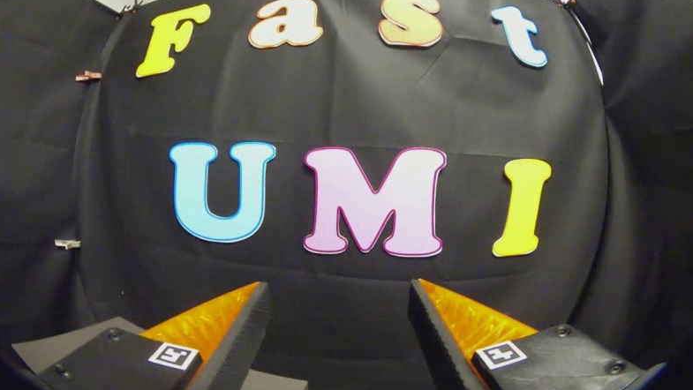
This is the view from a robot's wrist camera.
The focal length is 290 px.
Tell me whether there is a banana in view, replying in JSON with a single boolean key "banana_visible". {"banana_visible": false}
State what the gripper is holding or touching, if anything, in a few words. Nothing; it's empty.
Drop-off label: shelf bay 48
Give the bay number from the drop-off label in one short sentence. The drop-off label says bay 48.
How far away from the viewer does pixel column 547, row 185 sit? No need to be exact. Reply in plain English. Looks like 692 mm.
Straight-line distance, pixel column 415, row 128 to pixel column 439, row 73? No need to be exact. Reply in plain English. About 205 mm.
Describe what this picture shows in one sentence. Colourful cut-out letters spelling "Fast UMI" are on a black cloth backdrop, with the two black and orange fingers of an open gripper in the foreground.
